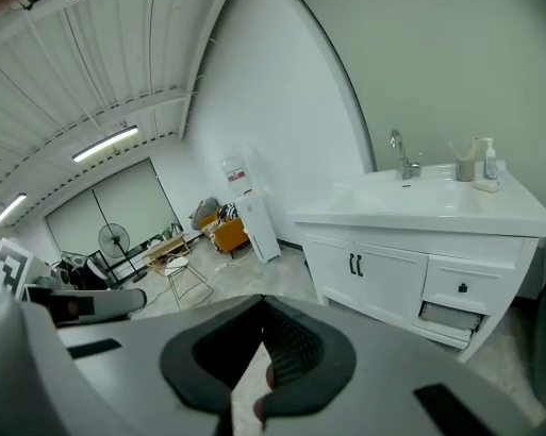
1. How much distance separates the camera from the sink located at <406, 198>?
approximately 0.68 m
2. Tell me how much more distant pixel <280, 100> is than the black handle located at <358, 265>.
approximately 0.45 m
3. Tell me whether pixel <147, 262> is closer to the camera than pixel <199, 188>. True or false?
true
